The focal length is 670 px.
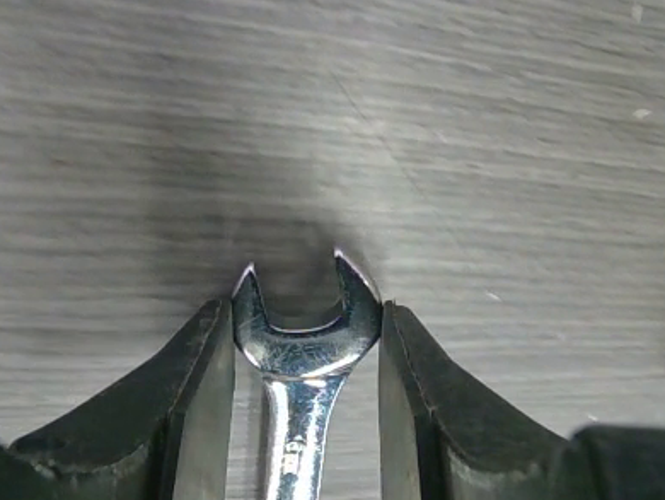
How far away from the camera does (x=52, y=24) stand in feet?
0.372

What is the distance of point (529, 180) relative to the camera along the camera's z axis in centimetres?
16.1

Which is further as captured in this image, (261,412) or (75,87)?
(261,412)

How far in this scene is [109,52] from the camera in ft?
0.389

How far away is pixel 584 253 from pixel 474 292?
0.032m

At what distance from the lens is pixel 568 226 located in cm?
17.2

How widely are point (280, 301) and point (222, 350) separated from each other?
0.028m

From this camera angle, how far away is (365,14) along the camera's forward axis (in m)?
0.131

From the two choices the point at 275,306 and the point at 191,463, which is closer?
the point at 191,463

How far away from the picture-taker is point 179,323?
0.148 meters

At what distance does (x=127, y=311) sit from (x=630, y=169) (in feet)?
0.415

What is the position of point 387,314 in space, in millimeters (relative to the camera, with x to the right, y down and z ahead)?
(11, 13, 137)

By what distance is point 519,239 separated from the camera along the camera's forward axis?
16.8 cm

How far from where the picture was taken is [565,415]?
20.5cm

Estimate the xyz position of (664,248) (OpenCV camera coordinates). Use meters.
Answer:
(0.091, 0.000, 0.186)

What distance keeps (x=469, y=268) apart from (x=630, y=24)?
0.066 m

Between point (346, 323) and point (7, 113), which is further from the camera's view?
point (346, 323)

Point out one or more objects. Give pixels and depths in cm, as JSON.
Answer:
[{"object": "wrench", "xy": [297, 461], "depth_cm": 16.4}]
